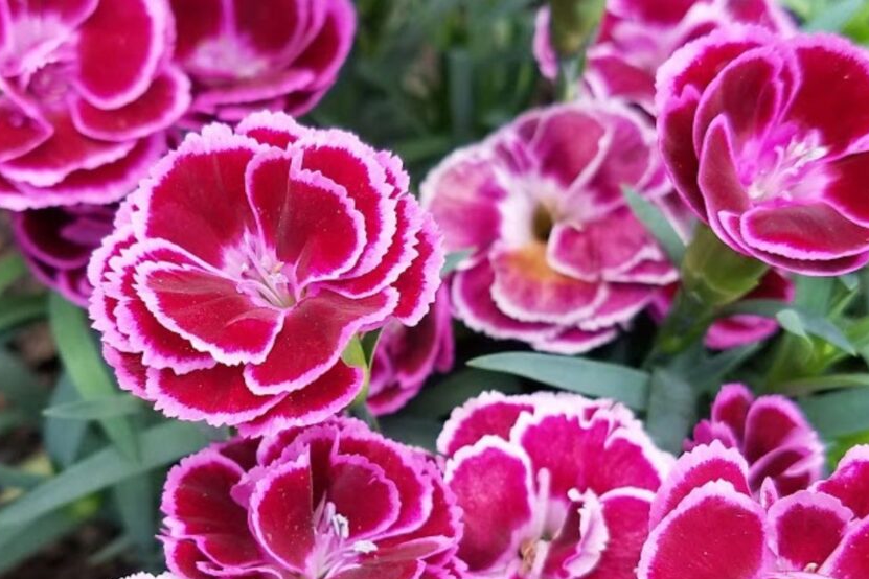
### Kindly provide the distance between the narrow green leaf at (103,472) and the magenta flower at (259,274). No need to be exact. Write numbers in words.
five centimetres

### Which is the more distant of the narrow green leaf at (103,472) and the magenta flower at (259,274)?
the narrow green leaf

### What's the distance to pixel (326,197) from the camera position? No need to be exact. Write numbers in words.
nineteen centimetres

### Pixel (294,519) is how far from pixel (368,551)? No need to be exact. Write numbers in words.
one centimetre

